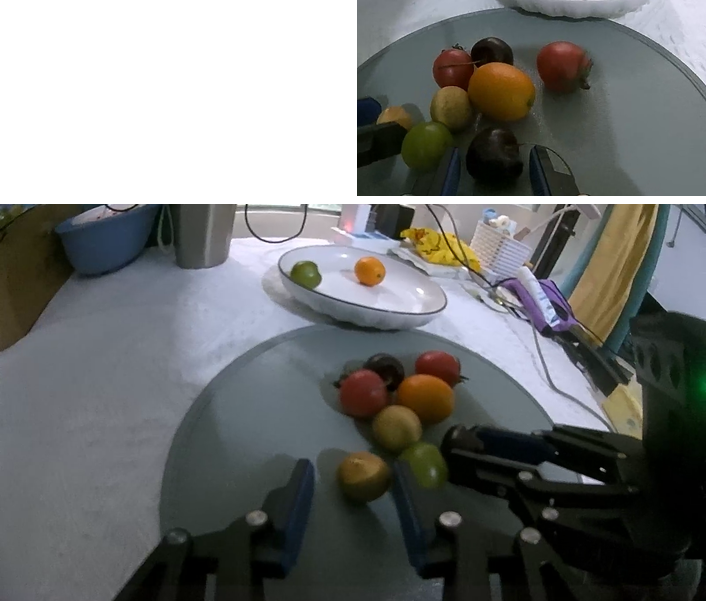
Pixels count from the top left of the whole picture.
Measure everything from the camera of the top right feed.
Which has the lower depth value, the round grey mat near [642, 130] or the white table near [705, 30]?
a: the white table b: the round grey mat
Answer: b
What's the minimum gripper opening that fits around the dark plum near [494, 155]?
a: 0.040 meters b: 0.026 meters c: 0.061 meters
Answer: b
